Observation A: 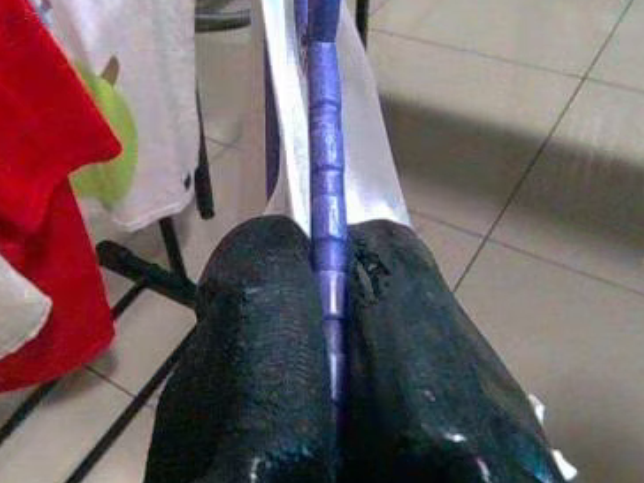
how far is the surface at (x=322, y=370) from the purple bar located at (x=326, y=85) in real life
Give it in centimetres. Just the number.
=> 4.1
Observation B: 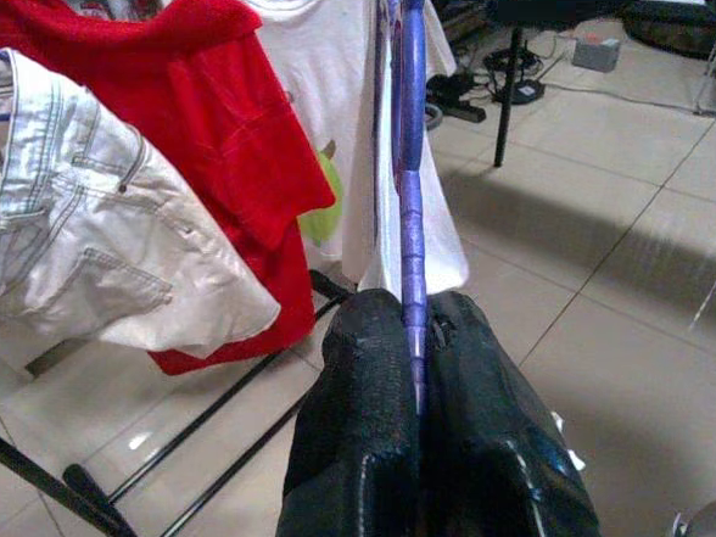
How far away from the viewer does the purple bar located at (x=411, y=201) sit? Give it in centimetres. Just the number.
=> 9.4
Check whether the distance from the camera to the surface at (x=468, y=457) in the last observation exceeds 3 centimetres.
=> yep
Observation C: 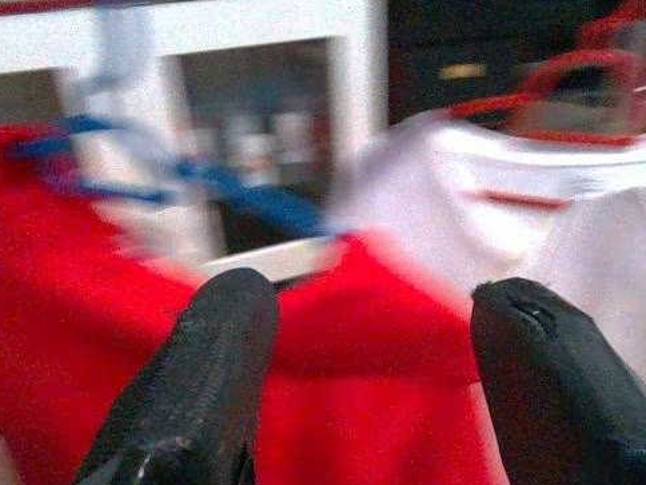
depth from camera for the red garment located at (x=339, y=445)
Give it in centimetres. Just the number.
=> 25.3
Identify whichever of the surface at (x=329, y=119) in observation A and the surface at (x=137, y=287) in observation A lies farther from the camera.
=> surface at (x=137, y=287) in observation A
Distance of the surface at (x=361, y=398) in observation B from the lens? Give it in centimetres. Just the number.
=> 6.2
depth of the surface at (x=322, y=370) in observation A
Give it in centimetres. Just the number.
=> 6.5
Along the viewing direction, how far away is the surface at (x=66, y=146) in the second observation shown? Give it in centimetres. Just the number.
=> 45.1
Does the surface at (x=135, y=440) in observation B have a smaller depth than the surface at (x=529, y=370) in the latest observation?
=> nope
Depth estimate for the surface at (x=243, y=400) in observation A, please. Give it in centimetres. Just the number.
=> 6.0
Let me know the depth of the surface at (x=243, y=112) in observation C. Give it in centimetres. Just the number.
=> 88.8
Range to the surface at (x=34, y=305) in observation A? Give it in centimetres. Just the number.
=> 67.6
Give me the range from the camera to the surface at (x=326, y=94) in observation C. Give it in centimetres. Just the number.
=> 87.2
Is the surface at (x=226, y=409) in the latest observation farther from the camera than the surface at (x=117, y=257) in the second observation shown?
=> nope
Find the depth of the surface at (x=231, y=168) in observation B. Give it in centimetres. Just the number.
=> 63.9
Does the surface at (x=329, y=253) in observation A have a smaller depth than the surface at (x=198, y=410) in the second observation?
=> yep
